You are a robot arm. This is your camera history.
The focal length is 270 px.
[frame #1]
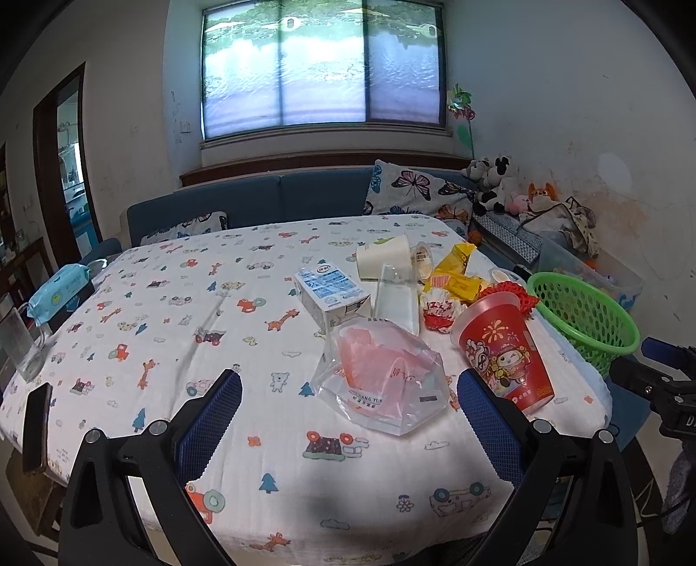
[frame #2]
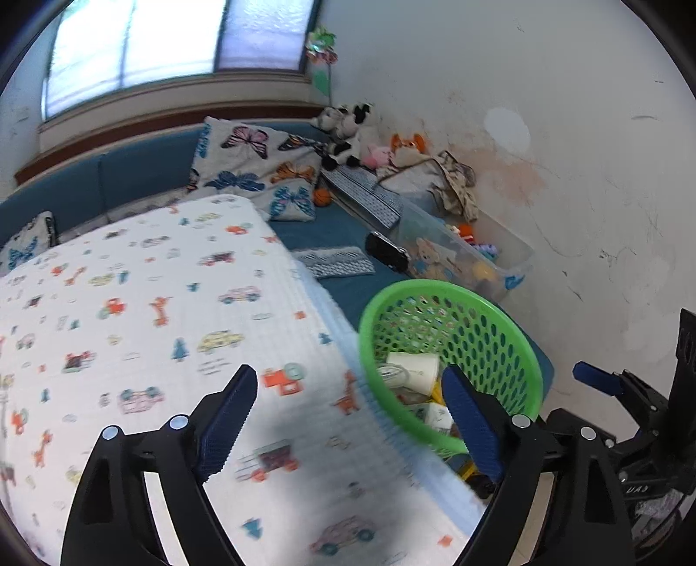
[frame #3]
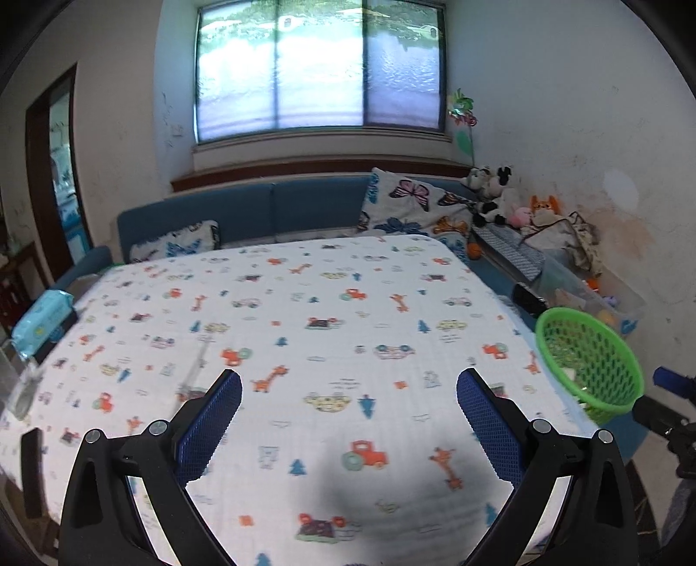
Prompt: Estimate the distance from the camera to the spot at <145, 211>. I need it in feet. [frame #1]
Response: Looks like 4.1 feet.

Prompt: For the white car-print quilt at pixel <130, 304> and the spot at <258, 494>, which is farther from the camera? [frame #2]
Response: That's the white car-print quilt at pixel <130, 304>.

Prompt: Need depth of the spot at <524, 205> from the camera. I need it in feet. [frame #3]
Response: About 3.7 feet.

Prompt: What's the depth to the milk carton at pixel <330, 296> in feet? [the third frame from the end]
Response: Roughly 1.1 feet from the viewpoint.

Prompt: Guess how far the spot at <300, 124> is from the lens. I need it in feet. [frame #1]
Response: Approximately 5.8 feet.

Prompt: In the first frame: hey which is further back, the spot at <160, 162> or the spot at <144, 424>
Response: The spot at <160, 162> is more distant.

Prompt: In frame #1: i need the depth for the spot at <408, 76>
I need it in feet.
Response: The spot at <408, 76> sits about 5.3 feet away.

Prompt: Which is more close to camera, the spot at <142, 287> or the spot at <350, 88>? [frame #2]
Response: The spot at <142, 287>, I think.

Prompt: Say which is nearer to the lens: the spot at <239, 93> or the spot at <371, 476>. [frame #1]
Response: Closer: the spot at <371, 476>

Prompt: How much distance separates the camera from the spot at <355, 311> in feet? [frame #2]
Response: Somewhere near 2.4 feet.

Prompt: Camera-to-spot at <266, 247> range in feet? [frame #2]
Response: I'd estimate 1.3 feet.

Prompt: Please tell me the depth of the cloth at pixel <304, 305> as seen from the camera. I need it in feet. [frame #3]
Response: That's 1.4 feet.

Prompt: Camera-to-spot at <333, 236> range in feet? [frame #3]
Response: Looks like 4.5 feet.

